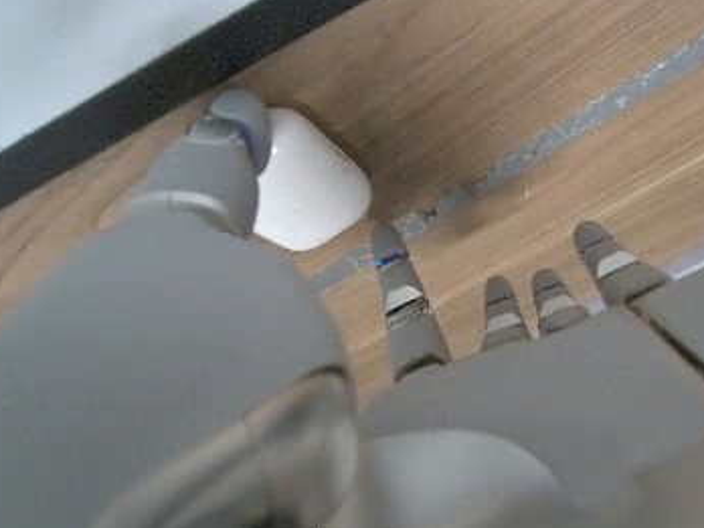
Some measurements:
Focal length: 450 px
At which pixel can you see the case, and how far away, in m? (Use 'can't see it' if it's out of view.) (310, 183), 0.162 m
closest to cam between the spot at pixel (35, 237) and the spot at pixel (57, 9)? the spot at pixel (57, 9)
The spot at pixel (53, 120) is how far from the spot at pixel (486, 193)? 0.165 m
